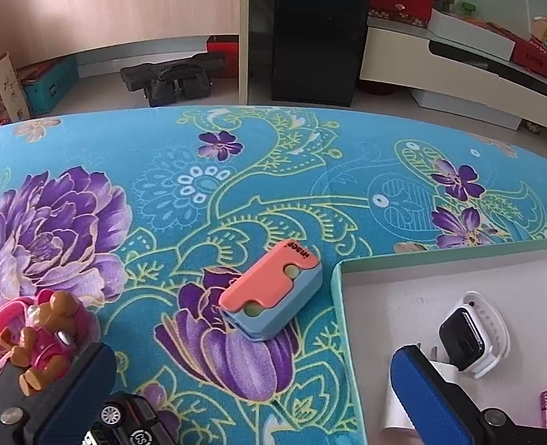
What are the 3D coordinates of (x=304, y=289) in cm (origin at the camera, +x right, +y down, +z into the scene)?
(2.0, 4.2, 20.7)

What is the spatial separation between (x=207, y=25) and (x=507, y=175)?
123.3cm

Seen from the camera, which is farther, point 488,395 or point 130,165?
point 130,165

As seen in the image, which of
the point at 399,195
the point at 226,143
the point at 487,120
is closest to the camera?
the point at 399,195

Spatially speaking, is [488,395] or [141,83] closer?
[488,395]

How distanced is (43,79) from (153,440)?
5.114 ft

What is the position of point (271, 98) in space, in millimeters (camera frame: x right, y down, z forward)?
(-3, -488, 1241)

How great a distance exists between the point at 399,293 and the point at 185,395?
0.525 ft

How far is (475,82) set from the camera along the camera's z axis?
1140 millimetres

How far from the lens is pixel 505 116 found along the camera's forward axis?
1.30 meters

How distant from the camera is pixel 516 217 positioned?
28.4cm

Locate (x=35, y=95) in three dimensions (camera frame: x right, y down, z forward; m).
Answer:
(-1.019, -0.586, 1.092)

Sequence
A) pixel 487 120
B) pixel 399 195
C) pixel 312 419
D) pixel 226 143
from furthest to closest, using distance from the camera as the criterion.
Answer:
pixel 487 120 > pixel 226 143 > pixel 399 195 > pixel 312 419

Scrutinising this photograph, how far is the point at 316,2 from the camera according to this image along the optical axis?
946 mm

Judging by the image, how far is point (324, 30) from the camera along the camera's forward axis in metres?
1.03

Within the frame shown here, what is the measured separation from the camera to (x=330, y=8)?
96.2cm

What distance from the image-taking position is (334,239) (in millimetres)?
253

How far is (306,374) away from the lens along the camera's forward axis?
184 millimetres

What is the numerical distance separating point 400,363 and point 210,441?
12.0 cm

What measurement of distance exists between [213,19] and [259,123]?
42.87 inches

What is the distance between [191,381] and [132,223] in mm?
135

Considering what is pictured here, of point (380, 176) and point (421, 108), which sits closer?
point (380, 176)

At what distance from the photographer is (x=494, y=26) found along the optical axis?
119.2 centimetres
